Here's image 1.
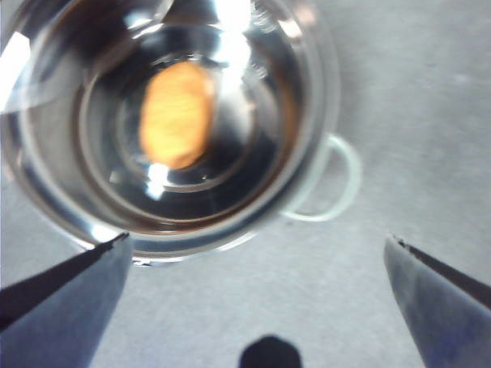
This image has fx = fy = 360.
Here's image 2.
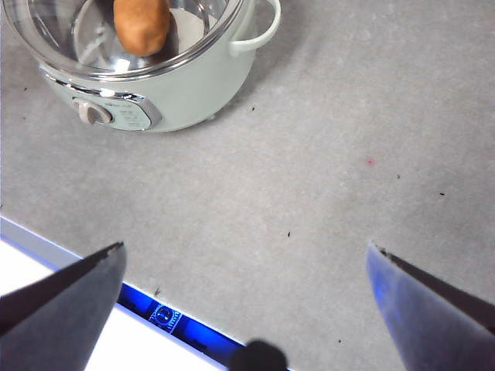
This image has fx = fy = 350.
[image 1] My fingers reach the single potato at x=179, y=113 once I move 6.7 cm to the left, 1.2 cm up and 16.9 cm forward.
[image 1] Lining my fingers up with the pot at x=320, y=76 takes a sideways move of 4.2 cm to the right.
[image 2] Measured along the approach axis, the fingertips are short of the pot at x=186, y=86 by 24.0 cm.
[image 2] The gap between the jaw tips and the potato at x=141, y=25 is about 31.8 cm.
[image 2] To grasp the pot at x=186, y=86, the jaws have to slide left.
